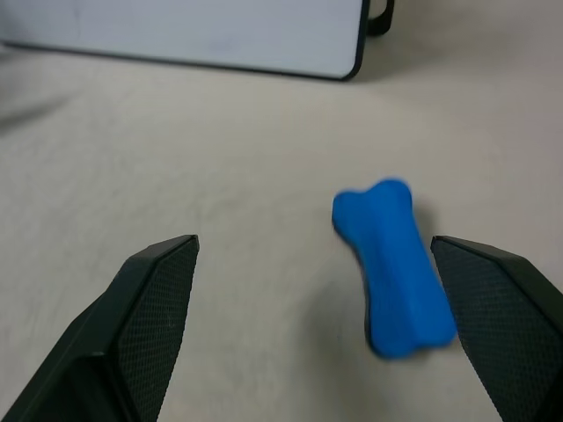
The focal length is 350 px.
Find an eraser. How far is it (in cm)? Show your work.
Position in the image: (395, 267)
Edges: (369, 189), (417, 351)
Size in the image = sqrt((417 - 369)^2 + (351 - 189)^2) = 169 px
True size ≈ 7.3 cm
Distance from the camera = focal length * true size / size in the image = 350 * 7.3 / 169 = 15.1 cm
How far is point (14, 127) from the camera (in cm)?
23.1
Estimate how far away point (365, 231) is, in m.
0.159
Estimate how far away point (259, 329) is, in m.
0.148
